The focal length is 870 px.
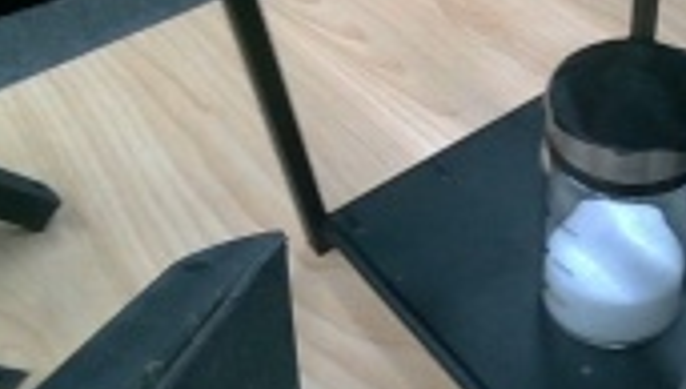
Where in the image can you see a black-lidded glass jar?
(619, 206)

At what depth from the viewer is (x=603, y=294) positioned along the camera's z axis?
0.30 meters

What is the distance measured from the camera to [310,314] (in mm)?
375

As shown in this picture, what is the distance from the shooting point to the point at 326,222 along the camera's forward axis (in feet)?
1.26

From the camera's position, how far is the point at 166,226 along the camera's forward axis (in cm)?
42.5

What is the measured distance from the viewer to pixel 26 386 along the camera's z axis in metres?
0.37

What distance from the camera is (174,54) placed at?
51.5 centimetres

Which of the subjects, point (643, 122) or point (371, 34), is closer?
point (643, 122)

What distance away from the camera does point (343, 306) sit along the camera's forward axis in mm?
375

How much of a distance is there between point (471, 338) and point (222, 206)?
14.7cm

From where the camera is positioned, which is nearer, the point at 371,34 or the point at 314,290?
the point at 314,290

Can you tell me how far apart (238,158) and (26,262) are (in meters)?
0.10

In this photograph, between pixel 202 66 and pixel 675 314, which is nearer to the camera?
pixel 675 314

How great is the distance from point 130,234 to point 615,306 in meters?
0.23

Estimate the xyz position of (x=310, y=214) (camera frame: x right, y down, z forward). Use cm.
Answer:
(-1.2, 0.9, 37.9)

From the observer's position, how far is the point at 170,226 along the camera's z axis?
42.5 centimetres

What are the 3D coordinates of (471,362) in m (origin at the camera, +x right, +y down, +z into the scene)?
(0.049, 0.064, 0.329)

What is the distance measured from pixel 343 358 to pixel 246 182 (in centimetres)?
11.6
